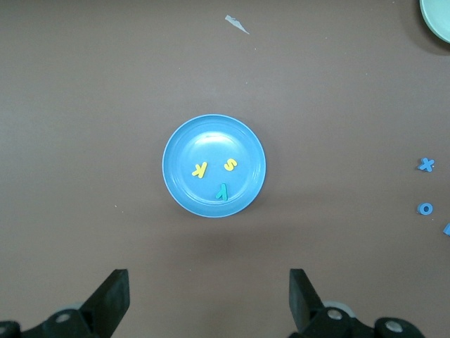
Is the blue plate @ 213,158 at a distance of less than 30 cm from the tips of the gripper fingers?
no
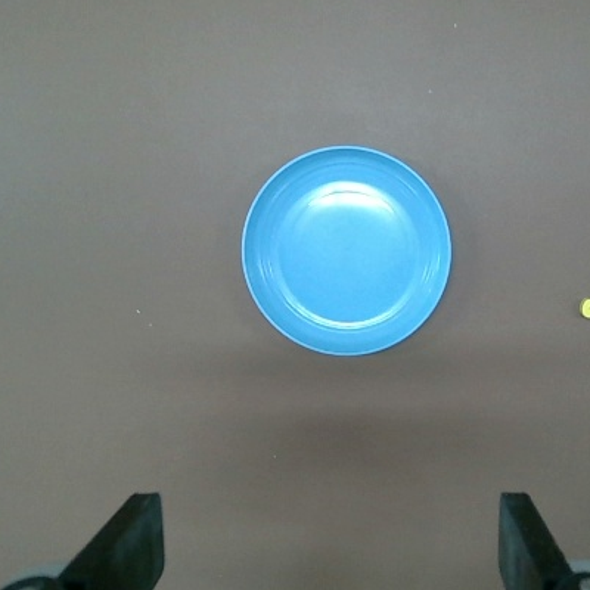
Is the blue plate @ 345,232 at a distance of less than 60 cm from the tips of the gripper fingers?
yes
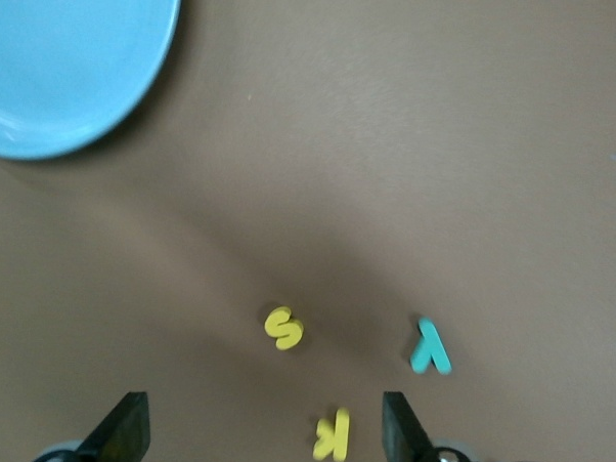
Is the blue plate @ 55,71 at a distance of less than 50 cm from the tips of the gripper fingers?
yes
